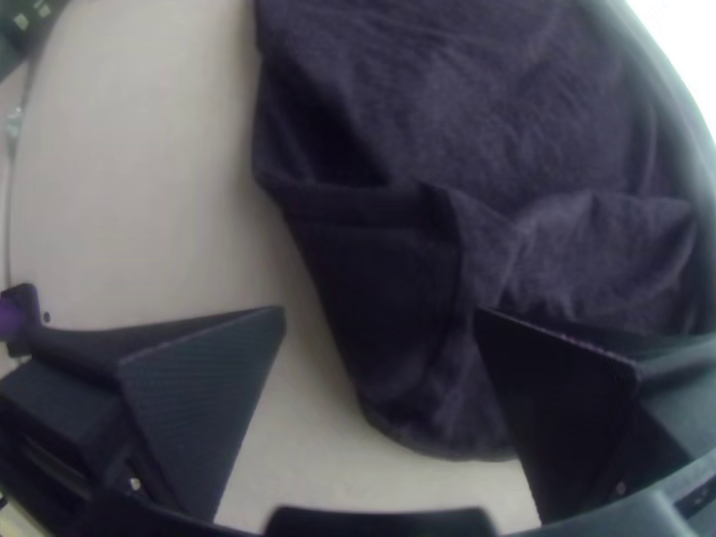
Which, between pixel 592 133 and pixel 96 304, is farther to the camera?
pixel 592 133

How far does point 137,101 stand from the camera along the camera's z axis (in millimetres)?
165

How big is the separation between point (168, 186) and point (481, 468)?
228mm

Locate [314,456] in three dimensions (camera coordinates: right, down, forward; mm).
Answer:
(-23, 95, 153)

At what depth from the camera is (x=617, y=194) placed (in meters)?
0.162

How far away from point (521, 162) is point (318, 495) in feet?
0.691

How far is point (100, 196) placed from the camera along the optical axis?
15.8 centimetres

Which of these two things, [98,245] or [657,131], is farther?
[657,131]

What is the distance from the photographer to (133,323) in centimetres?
15.3

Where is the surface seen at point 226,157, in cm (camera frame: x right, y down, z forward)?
(-7.1, -5.7, 16.5)

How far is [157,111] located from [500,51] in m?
0.223

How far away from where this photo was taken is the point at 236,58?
172mm

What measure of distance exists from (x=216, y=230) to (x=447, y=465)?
0.170 metres

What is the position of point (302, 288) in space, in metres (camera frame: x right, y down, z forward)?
(-0.026, 0.010, 0.161)

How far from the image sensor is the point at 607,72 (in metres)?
0.189

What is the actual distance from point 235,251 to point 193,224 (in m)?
0.028

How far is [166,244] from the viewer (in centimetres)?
15.9

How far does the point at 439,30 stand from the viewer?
173 millimetres

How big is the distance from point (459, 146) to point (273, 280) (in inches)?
4.52

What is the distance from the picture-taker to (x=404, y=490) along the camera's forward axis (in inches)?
6.01
